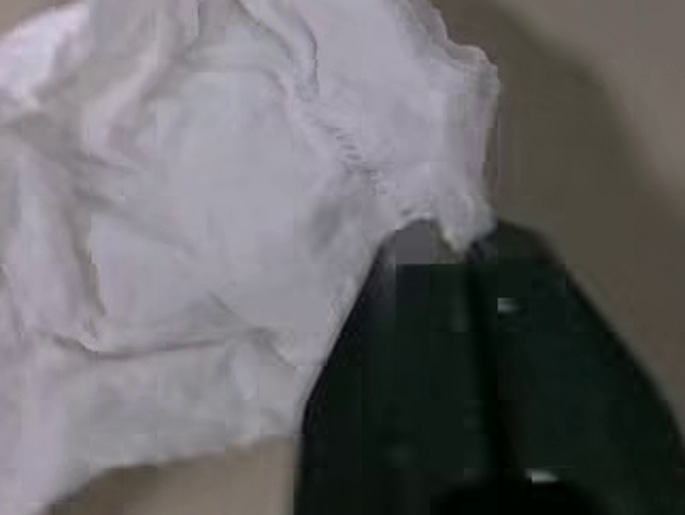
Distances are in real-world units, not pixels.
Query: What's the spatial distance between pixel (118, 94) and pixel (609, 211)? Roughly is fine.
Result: 7cm
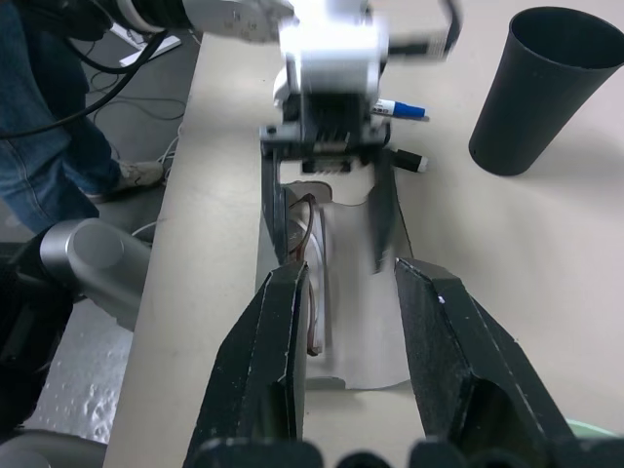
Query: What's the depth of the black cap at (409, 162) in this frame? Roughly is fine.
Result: 34cm
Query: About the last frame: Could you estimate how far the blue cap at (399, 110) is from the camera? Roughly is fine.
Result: 38cm
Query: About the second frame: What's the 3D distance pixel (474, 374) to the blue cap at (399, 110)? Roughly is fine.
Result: 35cm
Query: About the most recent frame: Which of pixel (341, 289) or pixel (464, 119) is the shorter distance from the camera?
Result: pixel (341, 289)
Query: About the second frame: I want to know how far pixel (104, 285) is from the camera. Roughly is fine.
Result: 41cm
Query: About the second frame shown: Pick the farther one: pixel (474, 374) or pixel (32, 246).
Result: pixel (32, 246)
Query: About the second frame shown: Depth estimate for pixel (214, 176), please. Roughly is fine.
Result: 34cm
